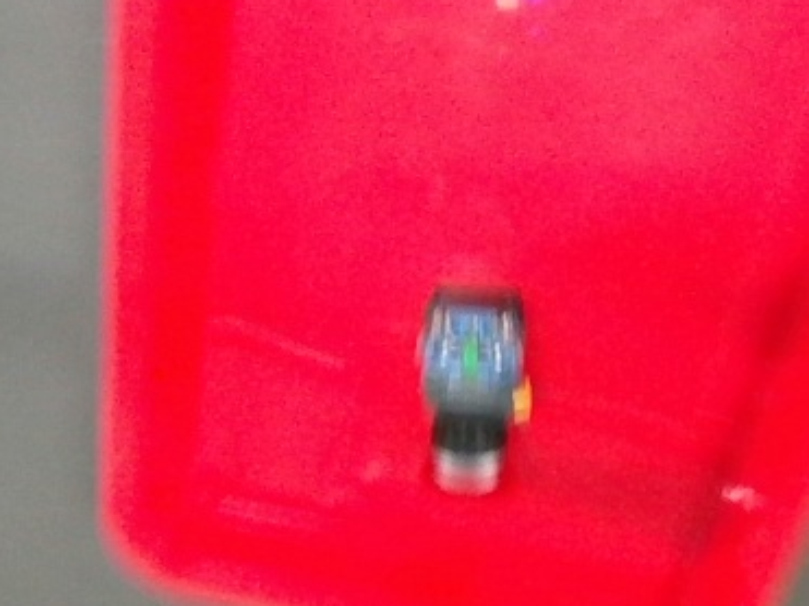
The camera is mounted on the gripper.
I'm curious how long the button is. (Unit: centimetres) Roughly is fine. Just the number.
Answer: 7
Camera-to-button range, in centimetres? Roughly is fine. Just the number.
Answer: 28
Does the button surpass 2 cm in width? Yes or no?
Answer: Yes
